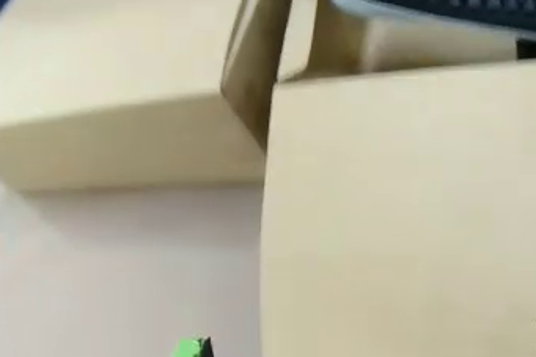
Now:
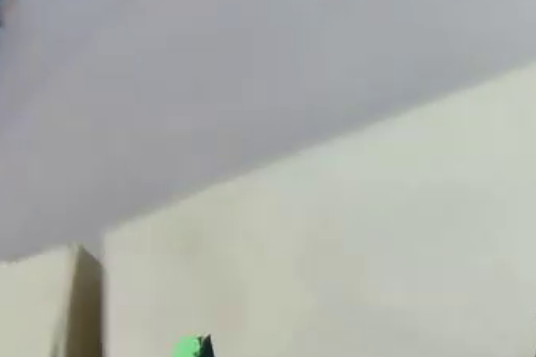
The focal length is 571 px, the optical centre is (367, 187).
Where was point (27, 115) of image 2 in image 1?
out of view
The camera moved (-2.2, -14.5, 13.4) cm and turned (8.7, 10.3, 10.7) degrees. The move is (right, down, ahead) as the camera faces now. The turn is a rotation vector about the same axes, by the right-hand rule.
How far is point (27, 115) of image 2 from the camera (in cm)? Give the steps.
Match in image 1: out of view, so can't triangulate
Depth by eye ≈ 41.1 cm
